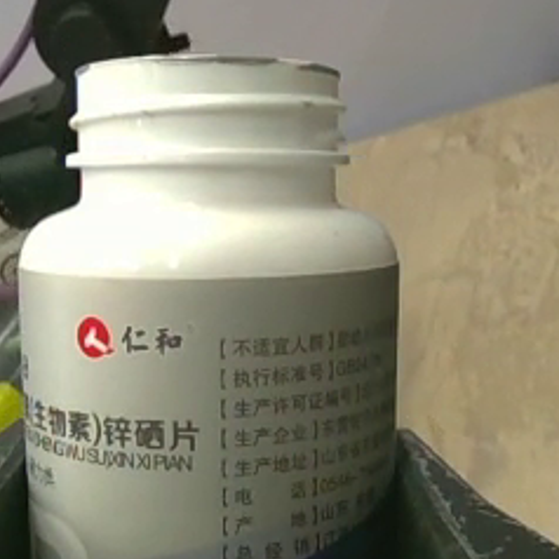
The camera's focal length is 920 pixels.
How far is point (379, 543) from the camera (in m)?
0.118
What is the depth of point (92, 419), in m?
0.105
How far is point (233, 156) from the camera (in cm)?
10.5
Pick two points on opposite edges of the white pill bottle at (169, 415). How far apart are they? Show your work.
Physical size: about 4.6 cm
Endpoints: (29, 415), (393, 415)
Size in pixels = 393 - 29 = 364 px
